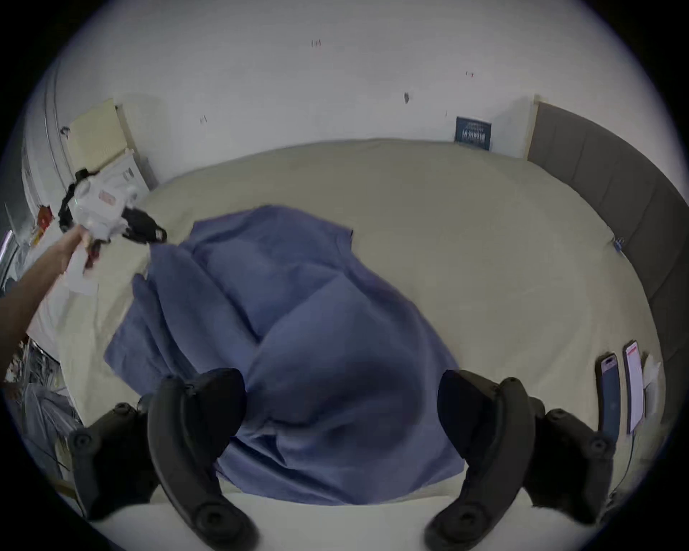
Q1. What is the distance between the camera and the spot at column 246, row 272? Tell me briefly.
A1. Around 231 mm.

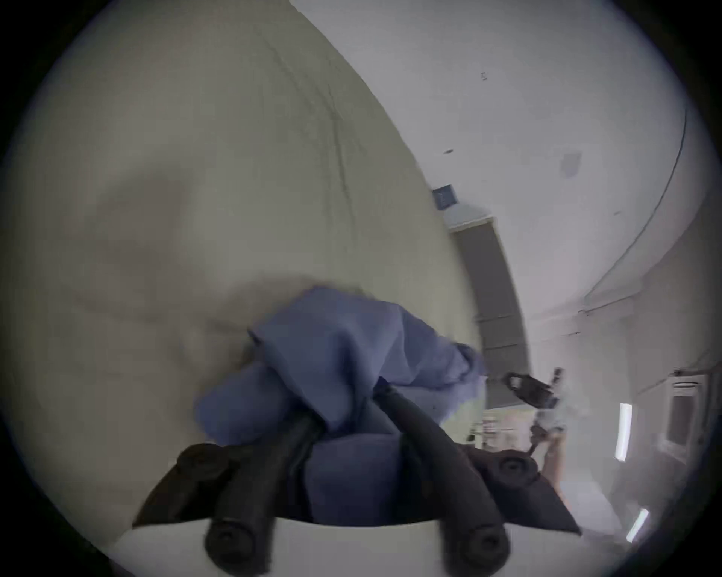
Q2. What is the distance between the camera and the spot at column 462, row 193? Tell me briefly.
A2. Around 1164 mm.

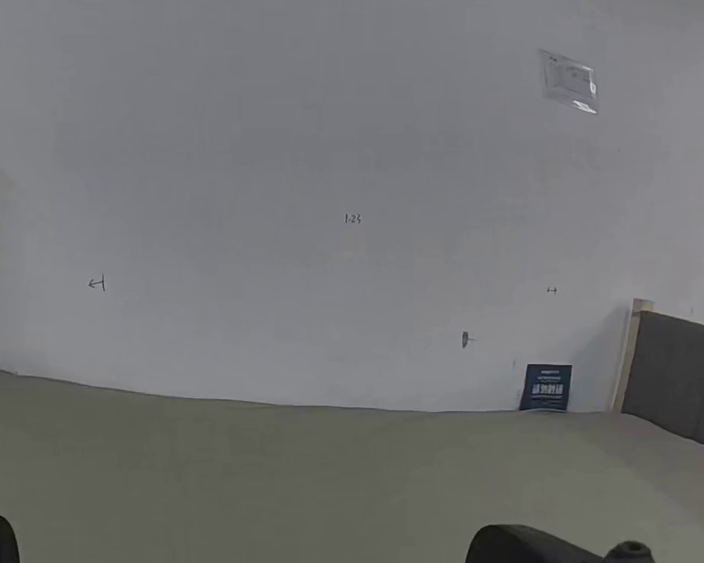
Q3. What is the distance between the camera and the spot at column 128, row 405? Tell me briefly.
A3. Around 841 mm.

